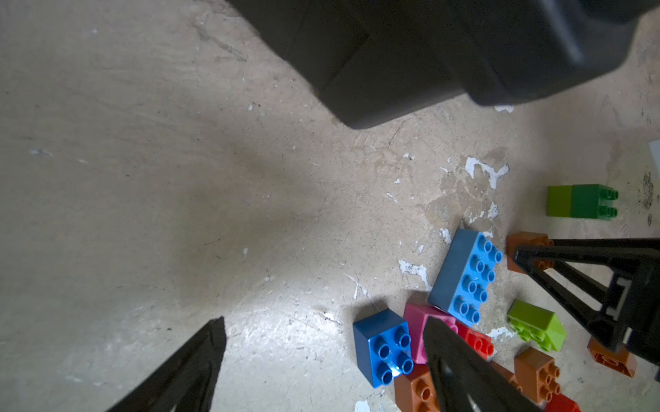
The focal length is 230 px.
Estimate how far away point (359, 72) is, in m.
0.101
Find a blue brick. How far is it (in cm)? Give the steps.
Pixel: (381, 333)
Edges: (356, 351), (409, 344)
Size in the image = sqrt((409 - 356)^2 + (351 - 344)^2) = 53 px
Real size: about 3.5 cm
Distance = focal length * real size / size in the image = 230 * 3.5 / 53 = 15.2 cm
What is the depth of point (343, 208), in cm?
15.5
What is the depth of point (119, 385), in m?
0.110
